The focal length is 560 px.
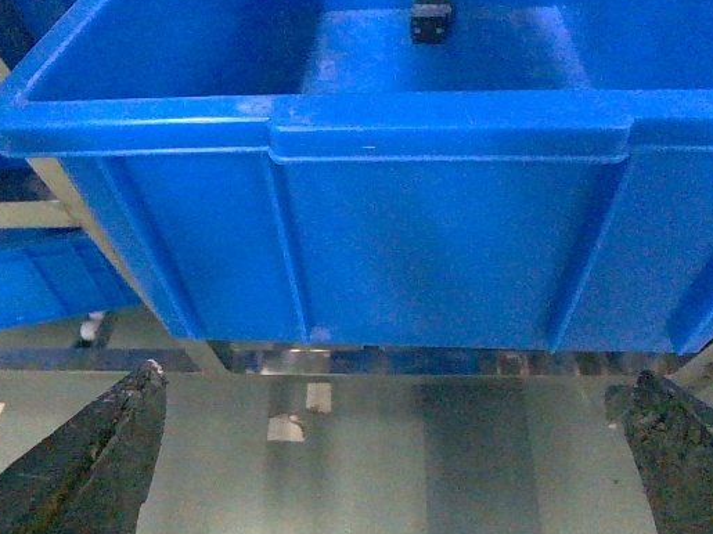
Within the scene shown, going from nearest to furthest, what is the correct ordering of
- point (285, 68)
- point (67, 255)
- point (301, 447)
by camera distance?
point (285, 68) < point (67, 255) < point (301, 447)

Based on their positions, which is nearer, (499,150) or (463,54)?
(499,150)

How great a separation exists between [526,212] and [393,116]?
0.07 m

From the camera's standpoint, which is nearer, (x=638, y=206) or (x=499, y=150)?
(x=499, y=150)

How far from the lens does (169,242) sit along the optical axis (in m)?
0.26

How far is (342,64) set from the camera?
1.860ft

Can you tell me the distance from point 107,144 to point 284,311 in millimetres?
129

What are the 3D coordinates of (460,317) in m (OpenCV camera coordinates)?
(0.054, 0.026, 0.288)

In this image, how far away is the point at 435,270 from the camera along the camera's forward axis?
0.26 m

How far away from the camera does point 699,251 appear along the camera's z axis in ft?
0.79

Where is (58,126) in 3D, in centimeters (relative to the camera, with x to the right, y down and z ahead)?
(-11.1, -5.2, 20.1)

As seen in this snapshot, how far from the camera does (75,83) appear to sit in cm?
24.4

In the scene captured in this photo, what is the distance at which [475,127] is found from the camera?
184mm

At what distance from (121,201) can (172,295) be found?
0.07 metres

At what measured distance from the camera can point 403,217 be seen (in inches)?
9.08

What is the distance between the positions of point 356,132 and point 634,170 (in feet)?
0.34

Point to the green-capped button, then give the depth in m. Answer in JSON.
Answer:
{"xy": [429, 8], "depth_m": 0.558}

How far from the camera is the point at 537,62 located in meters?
0.55
